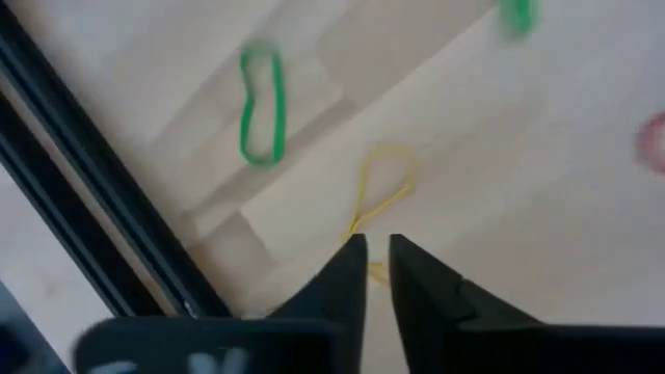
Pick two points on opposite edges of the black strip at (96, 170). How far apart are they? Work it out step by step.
Actual size ≈ 2.8 cm
Opposite edges: (83, 181), (116, 156)
Apparent size = √((116 - 83)² + (181 - 156)²) = 41 px
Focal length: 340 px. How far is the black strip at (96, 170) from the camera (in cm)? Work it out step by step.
Depth = focal length × actual size / apparent size = 340 × 2.8 / 41 = 23.2 cm
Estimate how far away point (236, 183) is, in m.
0.23
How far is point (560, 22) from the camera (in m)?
0.17
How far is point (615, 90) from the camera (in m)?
0.17
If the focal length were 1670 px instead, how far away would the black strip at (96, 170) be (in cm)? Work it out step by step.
Depth = focal length × actual size / apparent size = 1670 × 2.8 / 41 = 114.0 cm
